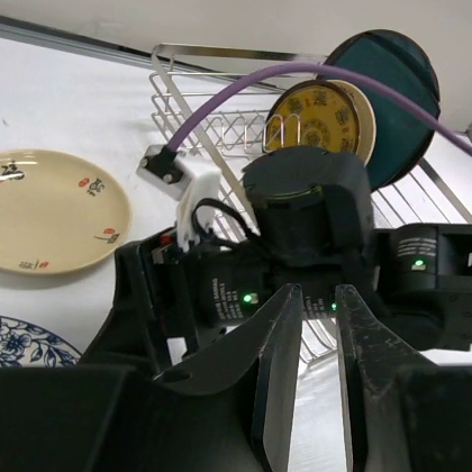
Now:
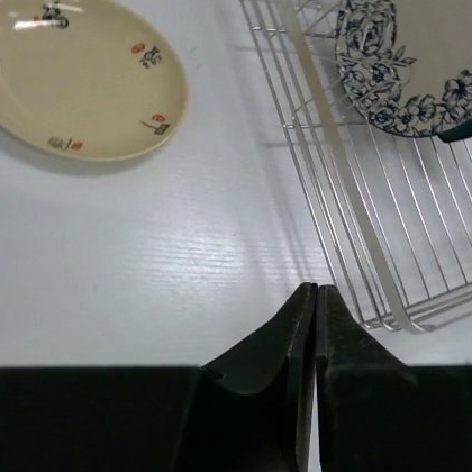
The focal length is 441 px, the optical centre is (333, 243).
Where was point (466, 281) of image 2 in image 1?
hidden
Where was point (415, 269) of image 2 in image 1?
hidden
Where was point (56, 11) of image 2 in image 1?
[13, 168]
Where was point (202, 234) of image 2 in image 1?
hidden
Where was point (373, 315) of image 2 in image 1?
[324, 352]
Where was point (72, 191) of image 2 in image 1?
[45, 300]
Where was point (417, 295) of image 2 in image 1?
hidden
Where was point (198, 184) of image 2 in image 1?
hidden
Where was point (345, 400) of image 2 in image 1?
on the gripper
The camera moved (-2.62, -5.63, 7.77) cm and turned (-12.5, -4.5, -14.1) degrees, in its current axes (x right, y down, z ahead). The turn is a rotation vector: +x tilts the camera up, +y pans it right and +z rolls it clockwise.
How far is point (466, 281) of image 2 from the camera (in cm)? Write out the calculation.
In image 1: hidden, so can't triangulate
Depth by eye ≈ 50.4 cm
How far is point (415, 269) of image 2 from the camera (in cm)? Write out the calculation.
In image 1: hidden, so can't triangulate
Depth by eye ≈ 47.0 cm
